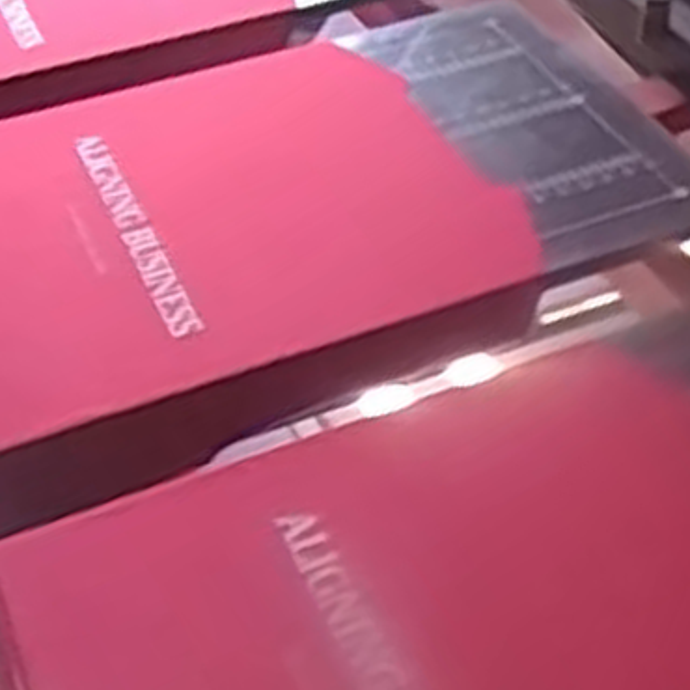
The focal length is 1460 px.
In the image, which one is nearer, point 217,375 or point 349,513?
point 349,513

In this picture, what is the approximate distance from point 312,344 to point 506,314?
0.135m

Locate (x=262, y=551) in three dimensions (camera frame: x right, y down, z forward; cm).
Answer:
(-4.7, 11.6, 84.5)

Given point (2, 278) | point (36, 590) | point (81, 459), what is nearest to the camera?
point (36, 590)

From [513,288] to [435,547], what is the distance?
0.787 feet

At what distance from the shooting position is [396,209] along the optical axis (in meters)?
1.182

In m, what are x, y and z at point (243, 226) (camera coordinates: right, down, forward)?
(-0.084, -0.098, 1.216)

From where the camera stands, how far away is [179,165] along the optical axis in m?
1.235

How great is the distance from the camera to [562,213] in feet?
3.537

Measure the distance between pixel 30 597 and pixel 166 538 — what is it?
0.266 ft

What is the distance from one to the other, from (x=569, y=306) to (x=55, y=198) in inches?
15.99

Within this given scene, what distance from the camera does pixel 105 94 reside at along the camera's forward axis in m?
1.227

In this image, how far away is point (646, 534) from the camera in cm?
84.3

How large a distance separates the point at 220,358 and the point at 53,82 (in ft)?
1.202

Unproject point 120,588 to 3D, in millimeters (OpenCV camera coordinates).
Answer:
(-125, 135, 838)

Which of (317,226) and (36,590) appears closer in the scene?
(36,590)

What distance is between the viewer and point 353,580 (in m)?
0.832

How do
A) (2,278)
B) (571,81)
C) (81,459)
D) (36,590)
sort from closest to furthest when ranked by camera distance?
1. (36,590)
2. (81,459)
3. (2,278)
4. (571,81)

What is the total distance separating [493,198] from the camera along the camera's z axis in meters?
1.135

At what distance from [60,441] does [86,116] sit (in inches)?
14.53

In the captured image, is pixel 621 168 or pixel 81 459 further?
pixel 621 168

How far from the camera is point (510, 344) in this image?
3.252 feet

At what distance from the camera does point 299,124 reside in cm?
121.2
